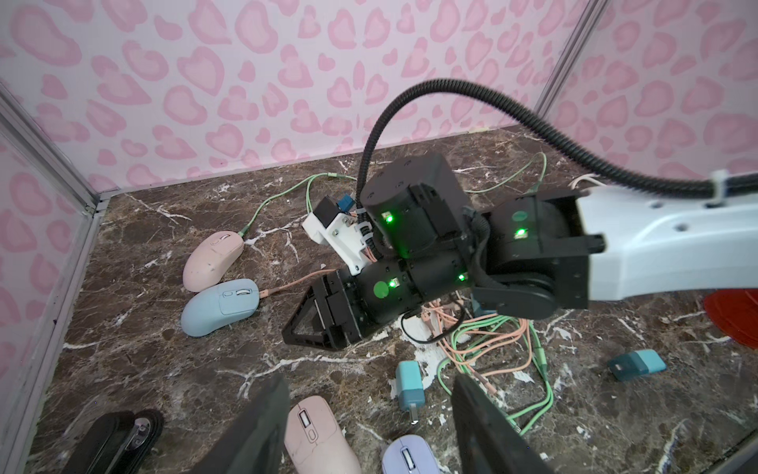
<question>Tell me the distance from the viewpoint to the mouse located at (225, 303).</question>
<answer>381 millimeters</answer>
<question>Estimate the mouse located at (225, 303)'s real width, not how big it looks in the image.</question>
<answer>57 millimeters</answer>
